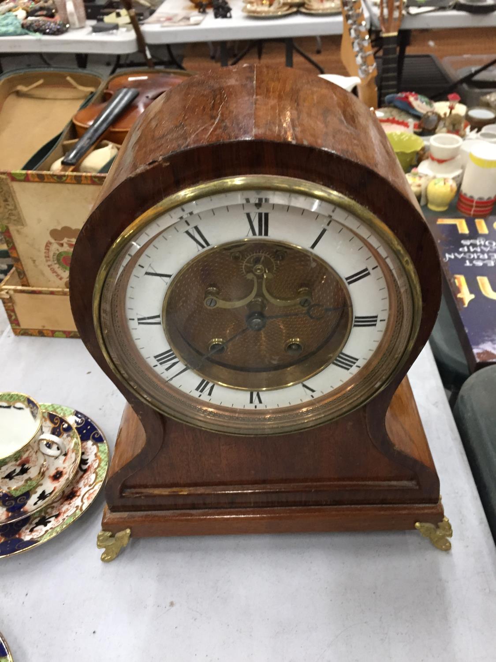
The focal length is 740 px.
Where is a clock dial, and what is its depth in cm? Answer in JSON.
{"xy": [256, 307], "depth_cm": 44.1}
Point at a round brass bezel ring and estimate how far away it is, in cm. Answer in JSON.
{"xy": [277, 186], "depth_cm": 38.3}
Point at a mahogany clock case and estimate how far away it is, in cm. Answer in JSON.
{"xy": [275, 465], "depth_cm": 48.8}
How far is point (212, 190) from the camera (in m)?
0.384
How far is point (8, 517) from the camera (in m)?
0.502
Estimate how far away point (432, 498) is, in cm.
49.4
